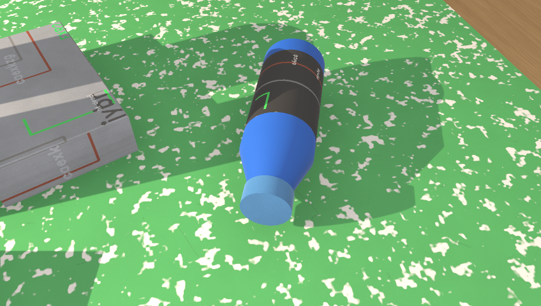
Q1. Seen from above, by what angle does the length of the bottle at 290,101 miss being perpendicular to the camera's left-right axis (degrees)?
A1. 8

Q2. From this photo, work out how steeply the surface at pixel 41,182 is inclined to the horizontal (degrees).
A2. 90

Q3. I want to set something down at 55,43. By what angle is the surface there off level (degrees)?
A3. 0

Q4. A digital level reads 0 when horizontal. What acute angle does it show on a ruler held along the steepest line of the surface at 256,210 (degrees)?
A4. 90

